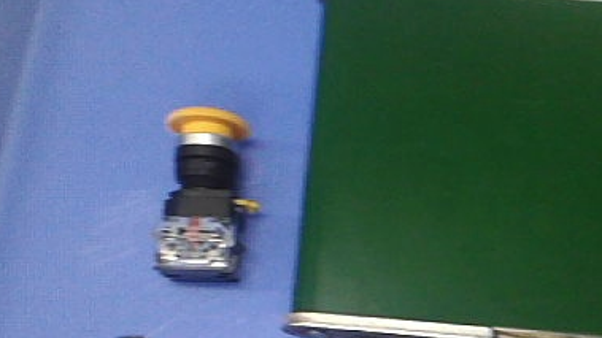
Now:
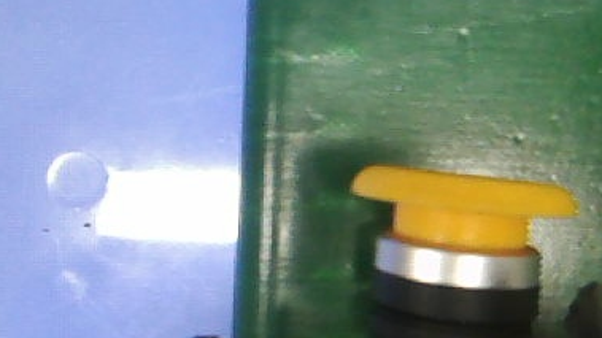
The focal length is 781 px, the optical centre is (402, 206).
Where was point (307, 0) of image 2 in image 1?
out of view
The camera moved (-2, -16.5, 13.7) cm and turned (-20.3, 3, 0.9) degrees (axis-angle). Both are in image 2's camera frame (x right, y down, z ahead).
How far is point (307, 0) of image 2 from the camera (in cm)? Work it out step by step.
Match in image 1: out of view, so can't triangulate
Depth by eye: about 14.9 cm
